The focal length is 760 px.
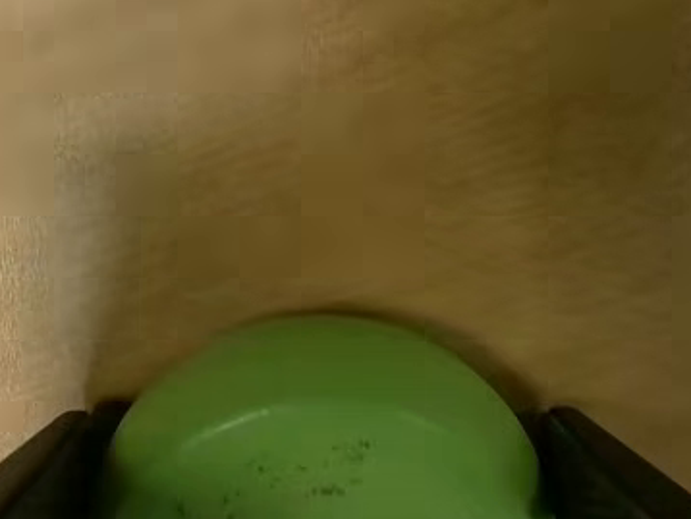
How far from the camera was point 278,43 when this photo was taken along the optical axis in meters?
0.079

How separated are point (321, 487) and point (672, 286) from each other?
0.047m

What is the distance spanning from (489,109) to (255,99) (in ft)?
0.084

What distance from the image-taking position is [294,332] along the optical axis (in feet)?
0.281

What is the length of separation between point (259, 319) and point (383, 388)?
1.9 cm

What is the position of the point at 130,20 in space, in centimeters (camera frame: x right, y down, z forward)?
(-2.3, -2.5, 7.7)

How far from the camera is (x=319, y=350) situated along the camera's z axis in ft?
0.272

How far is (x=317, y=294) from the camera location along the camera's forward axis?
90 millimetres

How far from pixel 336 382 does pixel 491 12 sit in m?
0.042

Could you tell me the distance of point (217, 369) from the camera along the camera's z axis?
0.083 m

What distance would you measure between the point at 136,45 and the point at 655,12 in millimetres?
55

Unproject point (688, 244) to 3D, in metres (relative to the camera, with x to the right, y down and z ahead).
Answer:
(0.039, -0.002, 0.089)

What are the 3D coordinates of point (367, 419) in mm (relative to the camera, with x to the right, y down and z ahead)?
(2, 16, 77)

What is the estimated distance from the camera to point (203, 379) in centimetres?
8.2

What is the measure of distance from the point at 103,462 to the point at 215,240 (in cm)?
2.9

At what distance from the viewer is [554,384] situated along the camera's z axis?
9.5cm

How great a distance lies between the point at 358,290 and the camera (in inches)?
3.53

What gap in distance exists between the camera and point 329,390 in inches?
3.07
